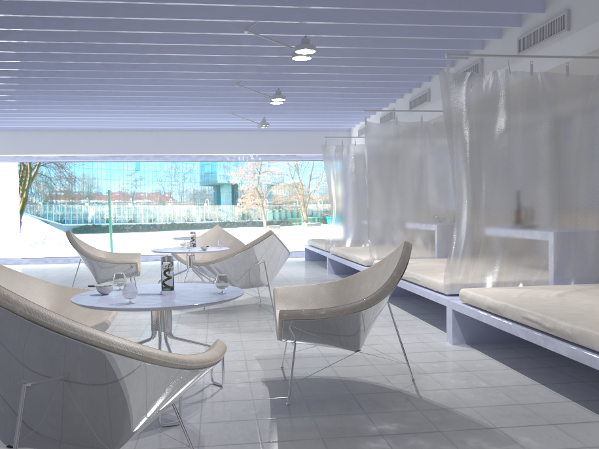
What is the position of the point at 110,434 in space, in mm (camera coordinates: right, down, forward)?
(-559, 624, 1701)

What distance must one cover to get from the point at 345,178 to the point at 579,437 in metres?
6.26

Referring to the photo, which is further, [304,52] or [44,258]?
[44,258]

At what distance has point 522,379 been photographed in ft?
10.4

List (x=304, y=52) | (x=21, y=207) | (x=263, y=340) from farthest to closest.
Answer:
(x=21, y=207), (x=304, y=52), (x=263, y=340)

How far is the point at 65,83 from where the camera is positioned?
6.79 m

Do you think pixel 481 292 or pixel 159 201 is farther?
pixel 159 201

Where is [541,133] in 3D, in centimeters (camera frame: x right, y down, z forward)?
(168, -63, 407)

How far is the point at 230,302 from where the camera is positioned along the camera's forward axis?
5.89m

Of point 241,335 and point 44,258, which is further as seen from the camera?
point 44,258

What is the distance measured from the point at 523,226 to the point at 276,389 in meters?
2.17

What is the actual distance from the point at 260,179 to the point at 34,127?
466 cm

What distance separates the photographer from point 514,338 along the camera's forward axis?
402 centimetres

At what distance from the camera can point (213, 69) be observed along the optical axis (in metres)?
6.35

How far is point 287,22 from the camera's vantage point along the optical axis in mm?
4727

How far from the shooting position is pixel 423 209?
630 centimetres

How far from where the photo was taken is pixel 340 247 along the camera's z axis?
806 centimetres

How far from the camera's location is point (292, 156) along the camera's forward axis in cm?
1124

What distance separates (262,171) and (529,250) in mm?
9119

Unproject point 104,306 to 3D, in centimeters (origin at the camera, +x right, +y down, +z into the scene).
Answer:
(-84, 35, 246)

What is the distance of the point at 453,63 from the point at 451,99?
2.61 meters

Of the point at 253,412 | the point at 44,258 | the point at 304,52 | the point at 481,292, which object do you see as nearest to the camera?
the point at 253,412

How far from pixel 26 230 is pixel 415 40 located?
967 cm
